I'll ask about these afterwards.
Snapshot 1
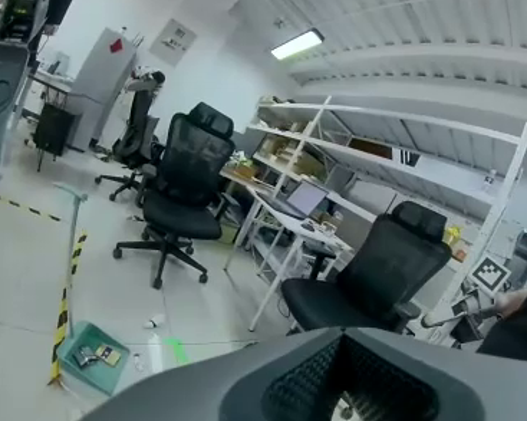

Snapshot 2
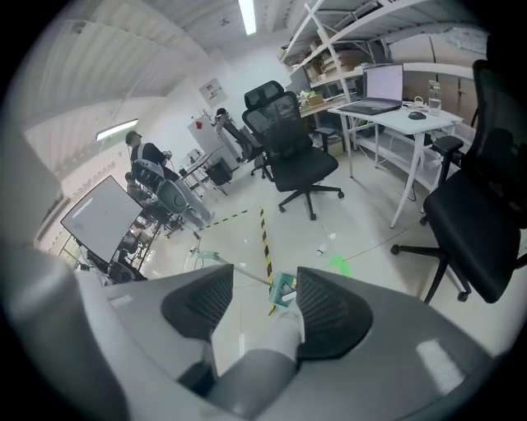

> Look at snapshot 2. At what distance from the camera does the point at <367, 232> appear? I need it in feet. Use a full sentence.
Seen from the camera, the point at <367, 232> lies at a depth of 2.6 ft.
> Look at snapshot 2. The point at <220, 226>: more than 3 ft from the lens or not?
yes
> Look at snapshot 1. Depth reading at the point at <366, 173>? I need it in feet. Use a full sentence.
The estimated depth of the point at <366, 173> from the camera is 7.2 ft.
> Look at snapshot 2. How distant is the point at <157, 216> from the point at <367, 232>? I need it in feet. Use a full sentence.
The distance from the point at <367, 232> to the point at <157, 216> is 12.2 ft.
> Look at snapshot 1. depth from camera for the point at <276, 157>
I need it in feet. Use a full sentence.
The camera is separated from the point at <276, 157> by 9.4 ft.
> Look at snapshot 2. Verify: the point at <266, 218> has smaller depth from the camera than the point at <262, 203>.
yes
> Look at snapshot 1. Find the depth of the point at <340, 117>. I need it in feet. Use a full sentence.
The z-distance from the camera to the point at <340, 117> is 7.7 ft.
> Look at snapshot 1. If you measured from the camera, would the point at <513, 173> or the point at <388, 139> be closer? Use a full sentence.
Comparing the point at <513, 173> and the point at <388, 139>, the smaller distance from the camera belongs to the point at <513, 173>.
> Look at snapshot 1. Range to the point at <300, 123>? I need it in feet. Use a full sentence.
Relative to the camera, the point at <300, 123> sits at a depth of 10.6 ft.
